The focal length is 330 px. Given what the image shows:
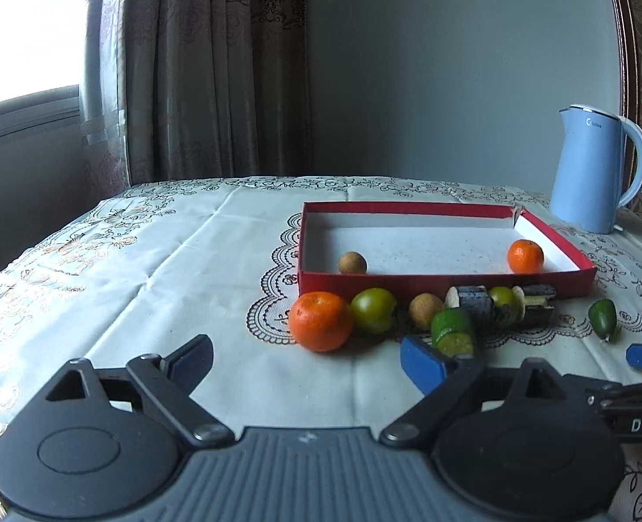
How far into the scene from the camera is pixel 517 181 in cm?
99.3

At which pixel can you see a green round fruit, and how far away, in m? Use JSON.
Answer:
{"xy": [374, 310], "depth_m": 0.225}

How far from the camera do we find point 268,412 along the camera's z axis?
0.17 metres

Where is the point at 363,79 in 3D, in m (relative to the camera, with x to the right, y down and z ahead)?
(0.171, -0.712, 1.134)

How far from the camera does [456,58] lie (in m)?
0.93

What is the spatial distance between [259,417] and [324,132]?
50.95 inches

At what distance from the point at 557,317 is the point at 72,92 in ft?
3.51

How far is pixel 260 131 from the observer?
1.16 meters

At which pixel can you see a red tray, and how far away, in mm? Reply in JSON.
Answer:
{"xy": [444, 285], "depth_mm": 246}

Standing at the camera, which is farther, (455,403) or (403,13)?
(403,13)

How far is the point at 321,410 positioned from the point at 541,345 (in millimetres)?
187

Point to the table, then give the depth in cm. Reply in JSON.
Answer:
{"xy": [164, 263], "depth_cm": 32.9}

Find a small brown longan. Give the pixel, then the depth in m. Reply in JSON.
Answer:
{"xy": [352, 263], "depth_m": 0.290}

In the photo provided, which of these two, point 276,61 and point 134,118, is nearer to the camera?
point 134,118

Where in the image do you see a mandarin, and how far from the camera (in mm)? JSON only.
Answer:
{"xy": [525, 255], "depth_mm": 292}

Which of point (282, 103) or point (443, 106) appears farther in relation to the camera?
point (282, 103)

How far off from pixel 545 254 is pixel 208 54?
3.046 ft

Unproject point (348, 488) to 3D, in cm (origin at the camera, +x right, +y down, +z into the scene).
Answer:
(0.5, 3.9, 4.6)

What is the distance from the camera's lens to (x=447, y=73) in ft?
3.20

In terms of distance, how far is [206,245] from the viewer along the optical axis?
37.2 centimetres

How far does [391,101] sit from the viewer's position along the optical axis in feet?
3.69

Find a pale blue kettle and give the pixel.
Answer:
(593, 169)

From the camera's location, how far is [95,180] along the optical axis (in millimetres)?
672
